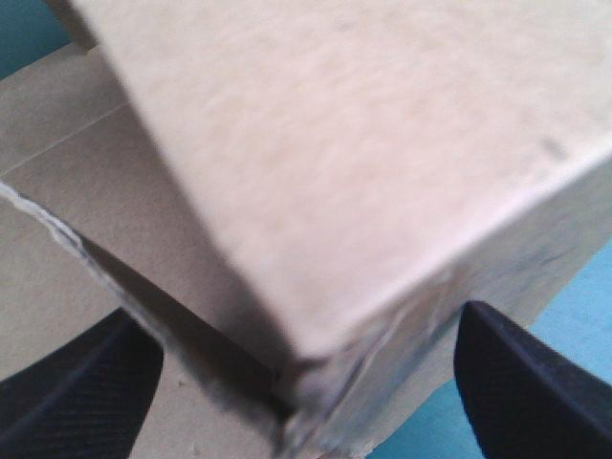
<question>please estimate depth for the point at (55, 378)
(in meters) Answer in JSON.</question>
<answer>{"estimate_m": 0.080}</answer>
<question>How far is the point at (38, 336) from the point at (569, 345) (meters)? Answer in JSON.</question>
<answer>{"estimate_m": 0.276}</answer>
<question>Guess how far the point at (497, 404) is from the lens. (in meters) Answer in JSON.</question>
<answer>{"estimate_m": 0.099}</answer>
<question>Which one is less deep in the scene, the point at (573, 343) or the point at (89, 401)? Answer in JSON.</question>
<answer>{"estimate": "point at (89, 401)"}</answer>
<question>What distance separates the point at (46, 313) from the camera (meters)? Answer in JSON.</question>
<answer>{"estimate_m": 0.274}</answer>
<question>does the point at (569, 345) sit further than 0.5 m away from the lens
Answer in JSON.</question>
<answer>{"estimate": false}</answer>
